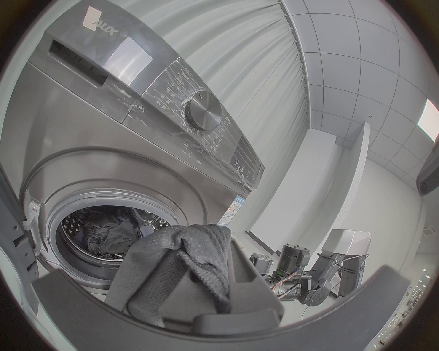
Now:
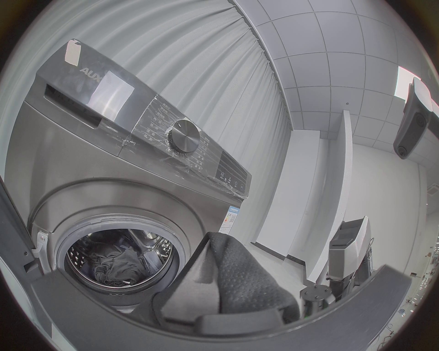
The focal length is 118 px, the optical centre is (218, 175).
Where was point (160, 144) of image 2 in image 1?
[175, 115]
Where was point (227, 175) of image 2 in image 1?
[241, 163]
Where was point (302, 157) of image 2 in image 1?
[313, 158]
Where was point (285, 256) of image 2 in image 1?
[274, 251]
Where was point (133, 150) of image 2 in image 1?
[141, 117]
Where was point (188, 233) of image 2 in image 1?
[189, 218]
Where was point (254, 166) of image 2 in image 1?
[264, 157]
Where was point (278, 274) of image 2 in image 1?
hidden
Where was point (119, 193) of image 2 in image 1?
[119, 166]
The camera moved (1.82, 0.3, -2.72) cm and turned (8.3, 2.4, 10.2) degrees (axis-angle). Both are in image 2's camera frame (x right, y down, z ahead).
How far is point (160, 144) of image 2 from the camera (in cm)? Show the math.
In image 1: (175, 115)
Lens distortion: too large to triangulate
Depth by eye ≈ 17.2 cm
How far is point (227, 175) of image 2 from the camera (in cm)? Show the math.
In image 1: (241, 163)
Lens distortion: small
Without the rotation = (241, 163) rotated by (-8.3, -2.4, -10.2) degrees = (235, 177)
Shift in x = 235 - 227 = 8 px, too small to triangulate
Depth by eye ≈ 30.5 cm
